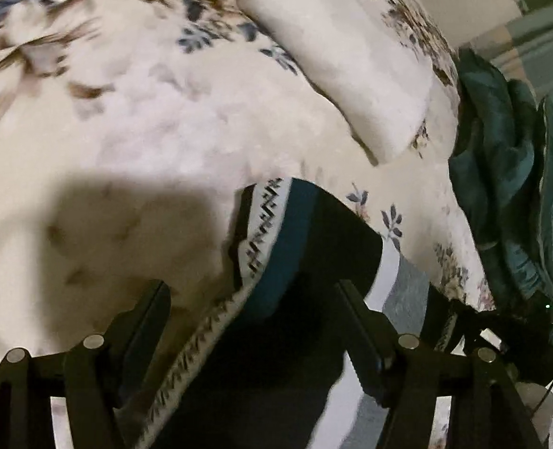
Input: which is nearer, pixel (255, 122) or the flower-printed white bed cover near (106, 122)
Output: flower-printed white bed cover near (106, 122)
